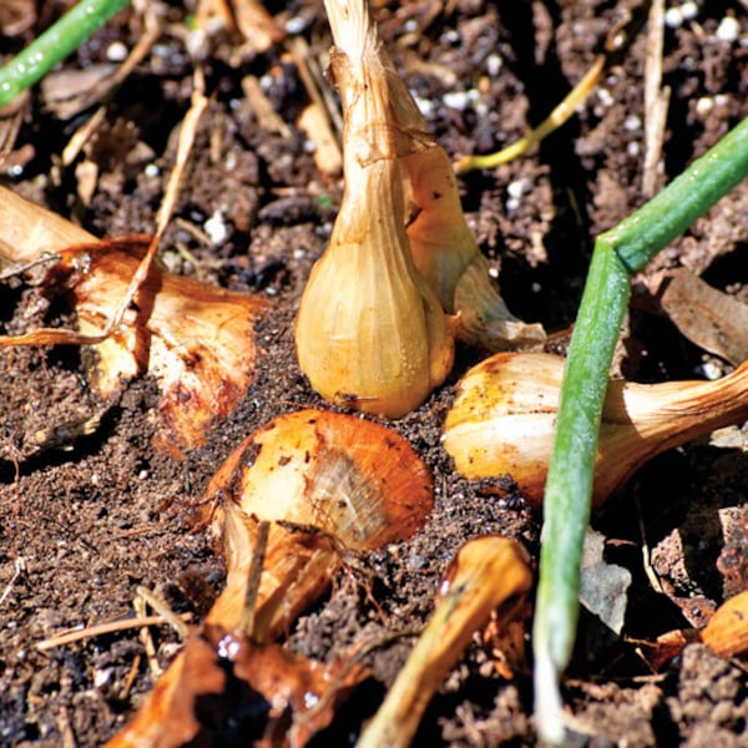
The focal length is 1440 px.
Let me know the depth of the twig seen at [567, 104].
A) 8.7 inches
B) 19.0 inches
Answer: B
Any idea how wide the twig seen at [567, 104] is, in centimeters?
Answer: 0.5 centimeters
